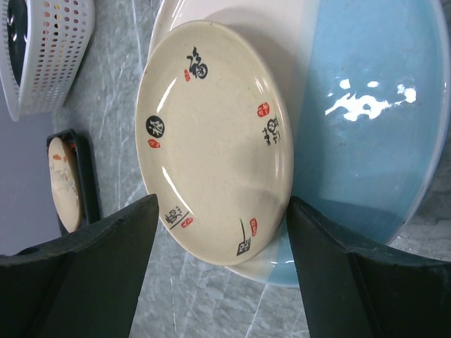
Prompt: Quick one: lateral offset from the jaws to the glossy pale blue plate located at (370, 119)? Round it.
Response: My estimate is 6 cm right.

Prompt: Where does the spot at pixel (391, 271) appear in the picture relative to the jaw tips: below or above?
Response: The spot at pixel (391, 271) appears below the jaw tips in the picture.

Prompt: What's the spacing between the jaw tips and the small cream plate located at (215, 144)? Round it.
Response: It measures 5 cm.

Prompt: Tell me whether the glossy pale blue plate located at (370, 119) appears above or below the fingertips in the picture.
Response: In the picture, the glossy pale blue plate located at (370, 119) is above the fingertips.

